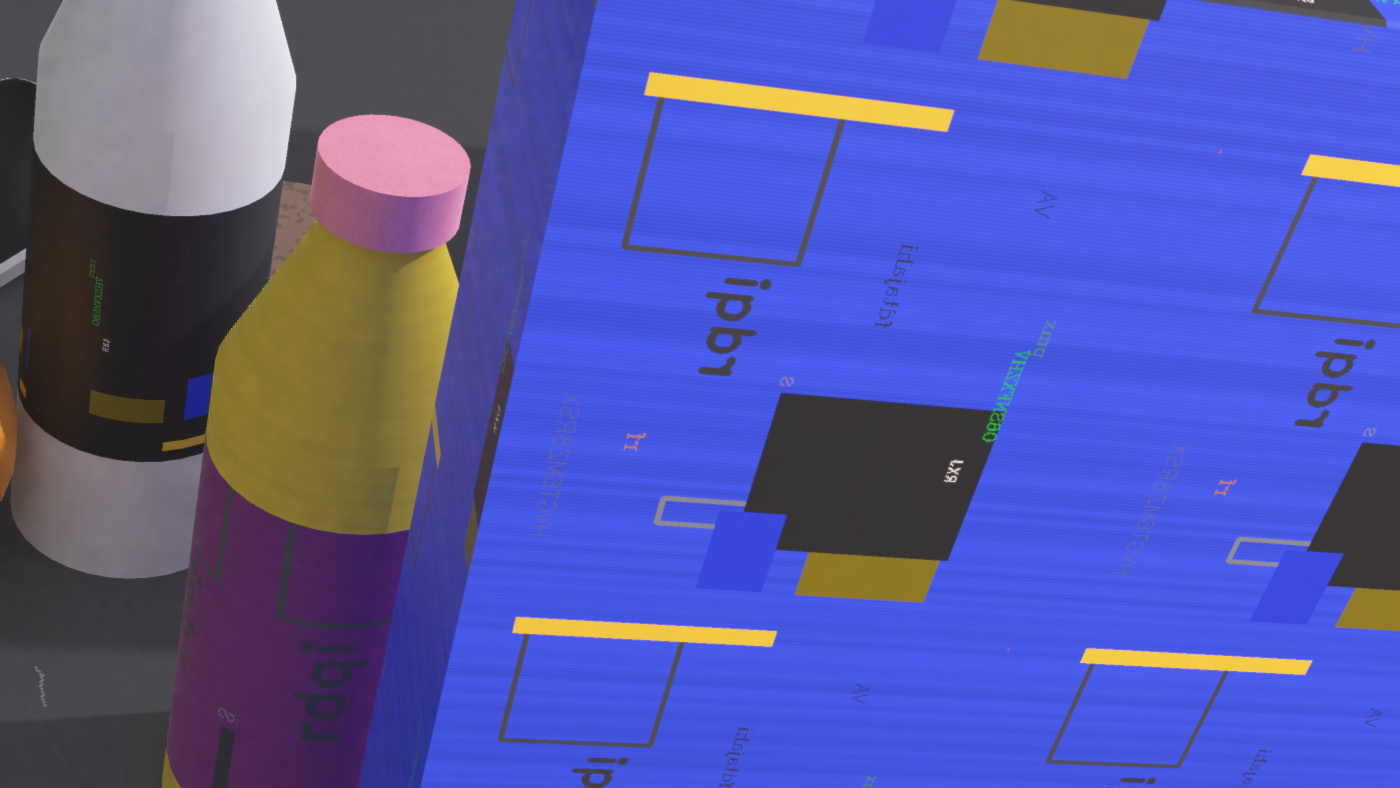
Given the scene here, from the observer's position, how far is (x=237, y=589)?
46.7cm

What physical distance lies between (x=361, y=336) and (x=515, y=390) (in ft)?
0.381

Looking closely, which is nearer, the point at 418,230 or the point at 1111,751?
the point at 1111,751

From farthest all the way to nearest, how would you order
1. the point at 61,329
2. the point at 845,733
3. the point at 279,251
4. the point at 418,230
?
the point at 279,251
the point at 61,329
the point at 418,230
the point at 845,733

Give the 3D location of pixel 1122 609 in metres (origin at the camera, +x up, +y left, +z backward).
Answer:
(-0.037, -0.072, -0.378)

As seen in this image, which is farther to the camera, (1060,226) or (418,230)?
(418,230)

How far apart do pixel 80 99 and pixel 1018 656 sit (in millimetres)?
258

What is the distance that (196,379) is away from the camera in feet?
1.807

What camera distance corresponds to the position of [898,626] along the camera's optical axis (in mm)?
371

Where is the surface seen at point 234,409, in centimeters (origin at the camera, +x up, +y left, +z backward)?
(-0.3, 9.4, -44.6)

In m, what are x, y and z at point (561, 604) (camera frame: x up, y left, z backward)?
(-0.034, 0.022, -0.355)

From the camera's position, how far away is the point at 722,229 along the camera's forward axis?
315 millimetres

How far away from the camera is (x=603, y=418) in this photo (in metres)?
0.333

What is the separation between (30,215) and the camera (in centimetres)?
53.7

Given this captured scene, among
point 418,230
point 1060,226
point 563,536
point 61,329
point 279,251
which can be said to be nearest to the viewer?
point 1060,226

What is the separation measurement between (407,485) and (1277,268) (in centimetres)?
18.9

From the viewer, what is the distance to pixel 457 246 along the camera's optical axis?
0.746 meters

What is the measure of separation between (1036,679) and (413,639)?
0.111 m

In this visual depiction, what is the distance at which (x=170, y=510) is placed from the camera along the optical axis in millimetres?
574

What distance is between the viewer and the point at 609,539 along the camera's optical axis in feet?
1.142

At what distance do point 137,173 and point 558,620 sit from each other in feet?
0.675

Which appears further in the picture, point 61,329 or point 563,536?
point 61,329

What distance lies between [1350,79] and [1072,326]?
54 mm
